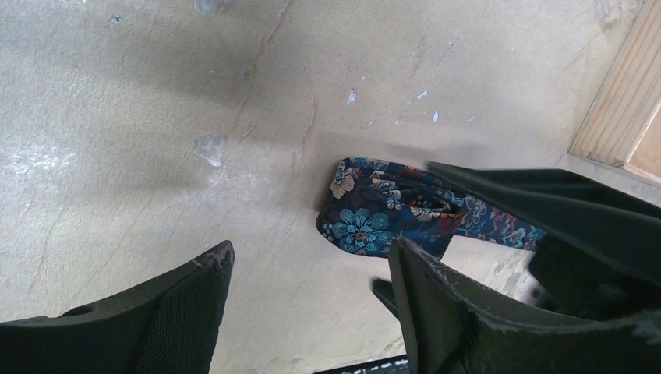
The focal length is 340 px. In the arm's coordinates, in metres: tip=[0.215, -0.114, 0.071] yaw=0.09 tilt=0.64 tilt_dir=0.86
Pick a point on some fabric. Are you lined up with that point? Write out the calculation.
Fabric: pixel (389, 200)
Spot straight below the gripper: (272, 195)
Error right in the image ≈ 0.053 m
Error up in the image ≈ 0.003 m
Image right, in the arm's axes = (cos(yaw), sin(yaw)) = (cos(0.09), sin(0.09)) = (0.996, 0.090)
Image up, in the arm's axes = (-sin(yaw), cos(yaw)) = (-0.090, 0.996)
Move = error right * image right + error up * image up = 0.053 * (0.996, 0.090) + 0.003 * (-0.090, 0.996) = (0.053, 0.008) m
Target = tip + move = (0.215, -0.114) + (0.053, 0.008) = (0.268, -0.106) m
Length of the move = sqrt(0.053^2 + 0.008^2) = 0.054 m
Lined up (within 0.02 m)? 0.054 >= 0.02, so no
